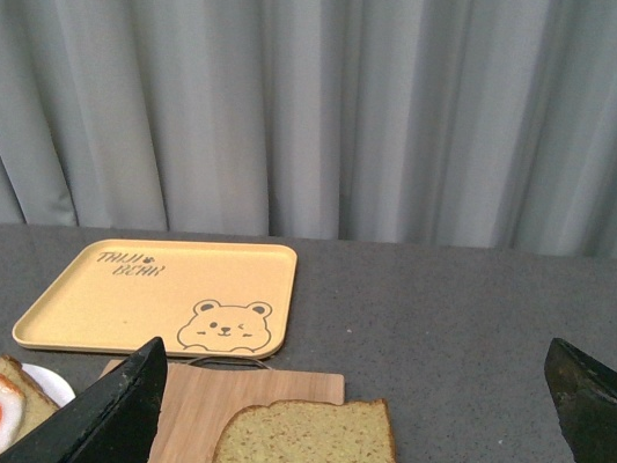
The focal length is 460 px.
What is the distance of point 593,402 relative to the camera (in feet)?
0.272

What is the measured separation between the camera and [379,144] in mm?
669

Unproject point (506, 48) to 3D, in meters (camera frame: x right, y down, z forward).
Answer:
(0.250, -0.231, 0.584)

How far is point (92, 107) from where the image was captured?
625 mm

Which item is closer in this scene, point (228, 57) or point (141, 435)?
point (141, 435)

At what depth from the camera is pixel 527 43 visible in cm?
57.0

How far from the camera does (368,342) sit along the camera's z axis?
514mm

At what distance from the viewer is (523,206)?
71.4cm

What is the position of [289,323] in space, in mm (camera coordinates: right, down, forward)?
(-22, 109, 543)

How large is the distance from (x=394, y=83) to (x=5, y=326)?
1.876 ft

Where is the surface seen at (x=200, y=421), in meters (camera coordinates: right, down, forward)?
(-0.095, 0.169, 0.402)

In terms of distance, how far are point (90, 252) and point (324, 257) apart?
1.126 ft

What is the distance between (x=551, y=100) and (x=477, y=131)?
109 mm

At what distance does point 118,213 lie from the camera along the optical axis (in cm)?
73.0

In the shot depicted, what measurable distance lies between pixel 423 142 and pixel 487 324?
27.0 centimetres

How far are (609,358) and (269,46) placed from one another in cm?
55.2

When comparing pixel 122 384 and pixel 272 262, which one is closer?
pixel 122 384

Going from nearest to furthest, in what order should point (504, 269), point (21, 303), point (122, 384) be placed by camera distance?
point (122, 384)
point (21, 303)
point (504, 269)

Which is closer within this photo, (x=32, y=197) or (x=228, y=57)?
(x=228, y=57)

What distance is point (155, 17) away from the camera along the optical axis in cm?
59.7

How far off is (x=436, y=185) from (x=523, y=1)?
26.4 centimetres

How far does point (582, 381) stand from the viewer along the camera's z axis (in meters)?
0.085

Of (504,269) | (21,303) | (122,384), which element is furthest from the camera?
(504,269)
